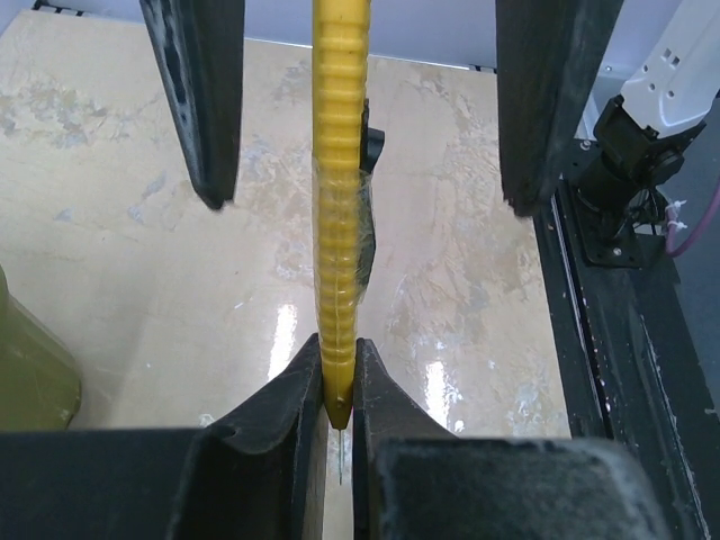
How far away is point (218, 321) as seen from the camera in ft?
1.378

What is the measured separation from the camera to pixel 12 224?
1.455ft

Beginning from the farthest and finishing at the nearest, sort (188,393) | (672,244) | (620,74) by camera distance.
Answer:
(620,74) → (672,244) → (188,393)

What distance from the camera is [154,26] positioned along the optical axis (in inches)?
2.89

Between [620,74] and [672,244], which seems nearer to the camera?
[672,244]

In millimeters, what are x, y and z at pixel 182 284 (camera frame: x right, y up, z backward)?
(-183, -10, -434)

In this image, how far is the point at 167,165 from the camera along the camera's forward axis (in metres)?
0.503

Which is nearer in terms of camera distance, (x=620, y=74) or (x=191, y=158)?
(x=191, y=158)

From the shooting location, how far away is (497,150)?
584 millimetres

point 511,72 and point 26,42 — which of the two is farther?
point 26,42

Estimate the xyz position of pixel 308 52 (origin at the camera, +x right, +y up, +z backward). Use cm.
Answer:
(-8.5, 32.4, -63.7)

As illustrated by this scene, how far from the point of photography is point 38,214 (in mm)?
453

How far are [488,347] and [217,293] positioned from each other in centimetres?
27.6

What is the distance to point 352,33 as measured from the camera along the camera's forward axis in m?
0.069

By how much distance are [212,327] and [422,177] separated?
303mm

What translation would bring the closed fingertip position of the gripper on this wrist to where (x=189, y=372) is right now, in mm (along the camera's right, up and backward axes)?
(-152, -65, -244)

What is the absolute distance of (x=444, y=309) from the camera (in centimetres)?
45.6

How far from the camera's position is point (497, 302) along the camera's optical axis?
1.537 feet

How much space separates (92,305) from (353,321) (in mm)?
406

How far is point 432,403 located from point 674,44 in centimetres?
37.1

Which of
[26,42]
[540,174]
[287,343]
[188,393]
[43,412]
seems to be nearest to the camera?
[540,174]

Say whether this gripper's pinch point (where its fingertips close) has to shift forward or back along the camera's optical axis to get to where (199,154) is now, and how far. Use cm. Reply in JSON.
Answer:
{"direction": "back", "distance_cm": 6.5}

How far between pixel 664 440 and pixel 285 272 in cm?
40.1

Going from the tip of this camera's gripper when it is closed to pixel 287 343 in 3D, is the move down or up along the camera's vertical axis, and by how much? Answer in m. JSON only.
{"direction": "down", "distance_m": 0.042}

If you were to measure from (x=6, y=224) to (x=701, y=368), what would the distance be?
73.1 centimetres

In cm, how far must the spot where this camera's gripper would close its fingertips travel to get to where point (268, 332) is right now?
28.7

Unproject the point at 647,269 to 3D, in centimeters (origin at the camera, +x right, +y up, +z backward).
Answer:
(32.7, 0.5, -50.6)
